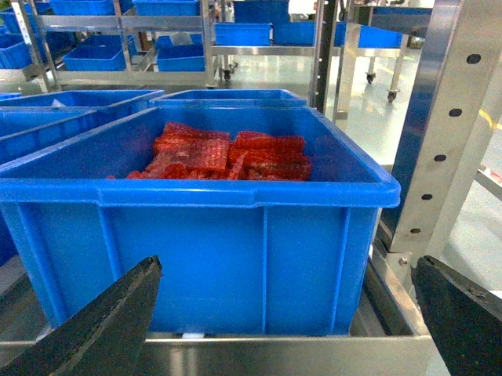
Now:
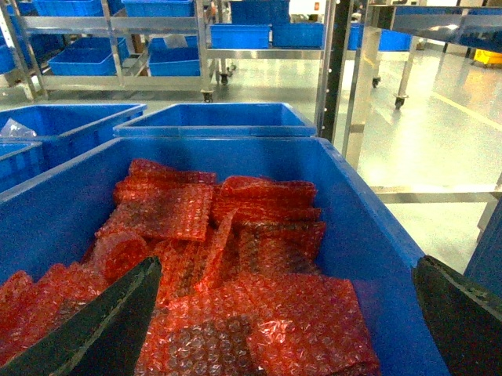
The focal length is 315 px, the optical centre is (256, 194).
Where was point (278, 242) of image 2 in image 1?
[276, 177]
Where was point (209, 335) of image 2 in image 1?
hidden
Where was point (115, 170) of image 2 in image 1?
[152, 131]
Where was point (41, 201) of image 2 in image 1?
[116, 137]
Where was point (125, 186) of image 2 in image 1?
[162, 141]
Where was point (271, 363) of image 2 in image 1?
hidden
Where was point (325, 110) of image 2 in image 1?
[316, 92]
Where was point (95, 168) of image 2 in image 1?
[142, 124]
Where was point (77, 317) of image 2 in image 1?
on the gripper
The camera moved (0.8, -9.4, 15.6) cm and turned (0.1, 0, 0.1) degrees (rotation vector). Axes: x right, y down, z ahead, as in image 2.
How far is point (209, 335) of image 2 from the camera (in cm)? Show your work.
In image 1: hidden, so can't triangulate
Depth by eye ≈ 23.0 cm
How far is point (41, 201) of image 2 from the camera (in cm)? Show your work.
In image 1: (116, 137)
Lens distortion: small
Without the rotation = (116, 137) rotated by (-0.1, 0, -0.1) degrees = (116, 138)
Shift in x = 116 − 41 = 75 px
Pixels from centre = 116 − 256 = -140 px
Depth = (focal length × move right − pixels from centre × move ahead) ÷ shift = (315 × 0.8 − (-140) × 15.6) ÷ 75 = (252 − (-2184)) ÷ 75 = 2436 ÷ 75 = 32.5 cm
